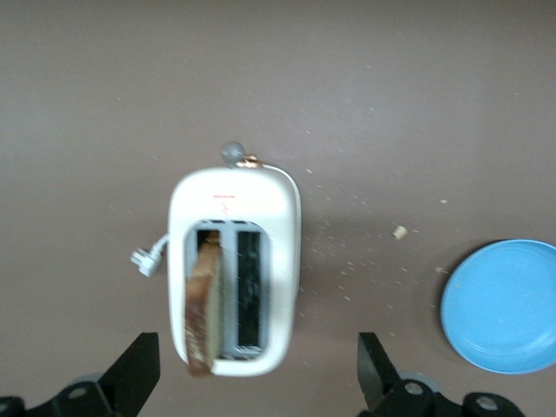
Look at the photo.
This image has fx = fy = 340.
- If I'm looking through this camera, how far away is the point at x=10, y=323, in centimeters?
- Approx. 54.8 cm.
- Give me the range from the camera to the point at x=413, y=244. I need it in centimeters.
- Approx. 48.9 cm.
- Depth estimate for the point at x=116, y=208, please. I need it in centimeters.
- Approx. 51.0 cm.
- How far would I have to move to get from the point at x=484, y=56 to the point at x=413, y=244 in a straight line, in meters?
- Approx. 0.273 m.
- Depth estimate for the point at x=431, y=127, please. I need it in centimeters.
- Approx. 46.6 cm.
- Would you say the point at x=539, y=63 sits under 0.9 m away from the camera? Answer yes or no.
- Yes.
